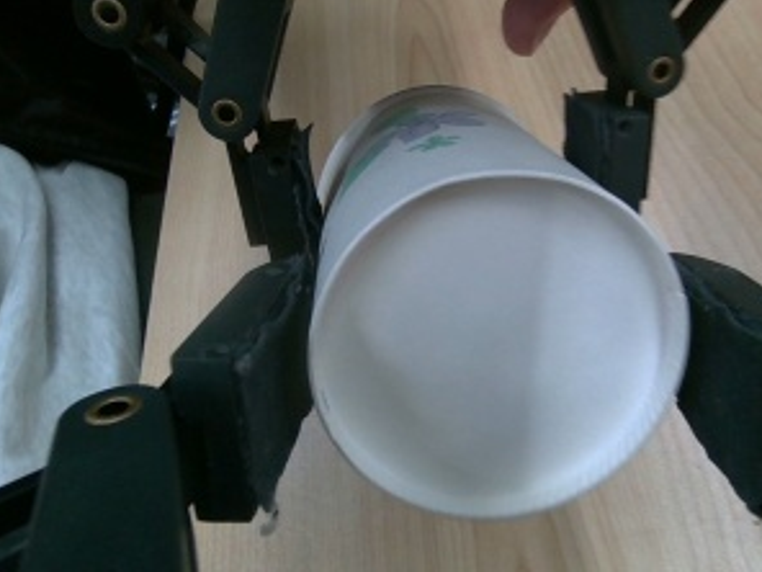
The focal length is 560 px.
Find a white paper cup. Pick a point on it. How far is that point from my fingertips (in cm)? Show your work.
Where the fingertips would meet: pixel (485, 305), depth ≈ 11.2 cm
White paper cup: pixel (500, 323), depth ≈ 7.4 cm
Forward = object depth - fingertip depth = 7.4 - 11.2 = -3.8 cm
Right of the fingertips ≈ -0.1 cm
Down from the fingertips ≈ 0.0 cm
Total distance = sqrt(forward^2 + right^2 + down^2) = sqrt((-3.8)^2 + (-0.1)^2 + 0.0^2) = 3.8 cm
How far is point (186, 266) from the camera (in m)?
0.233
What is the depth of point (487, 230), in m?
0.070
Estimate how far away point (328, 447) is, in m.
0.184
